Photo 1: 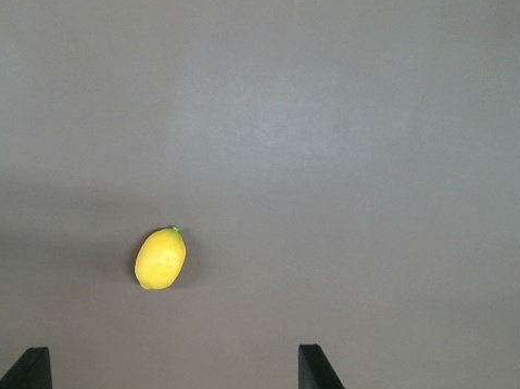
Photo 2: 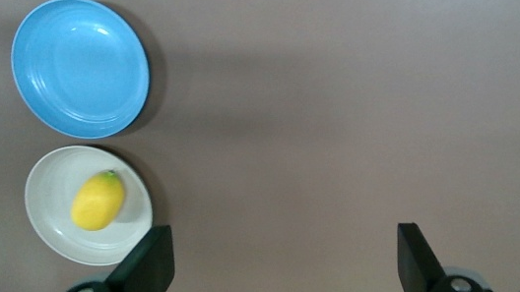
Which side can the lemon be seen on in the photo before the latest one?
left
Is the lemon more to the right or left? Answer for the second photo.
left
